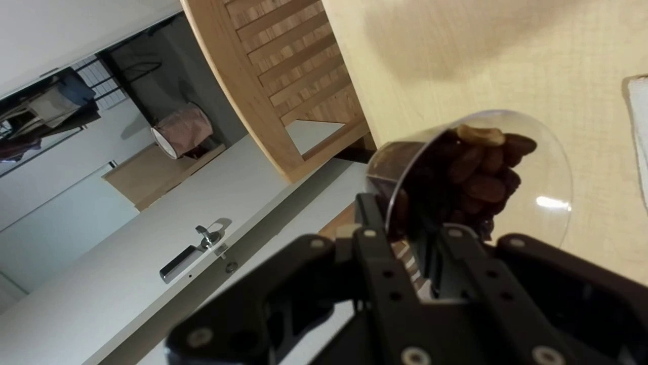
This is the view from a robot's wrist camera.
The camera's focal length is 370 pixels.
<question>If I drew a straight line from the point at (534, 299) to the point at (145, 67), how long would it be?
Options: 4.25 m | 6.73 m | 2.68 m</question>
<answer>4.25 m</answer>
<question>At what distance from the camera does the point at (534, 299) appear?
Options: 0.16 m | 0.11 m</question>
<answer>0.11 m</answer>
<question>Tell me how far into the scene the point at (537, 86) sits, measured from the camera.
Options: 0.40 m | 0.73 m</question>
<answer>0.40 m</answer>
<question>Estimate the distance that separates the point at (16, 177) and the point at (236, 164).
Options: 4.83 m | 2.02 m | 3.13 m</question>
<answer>3.13 m</answer>
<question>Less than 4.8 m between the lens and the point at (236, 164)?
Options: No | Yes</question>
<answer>Yes</answer>
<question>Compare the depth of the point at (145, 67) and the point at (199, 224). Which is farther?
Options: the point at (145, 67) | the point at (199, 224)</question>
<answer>the point at (145, 67)</answer>
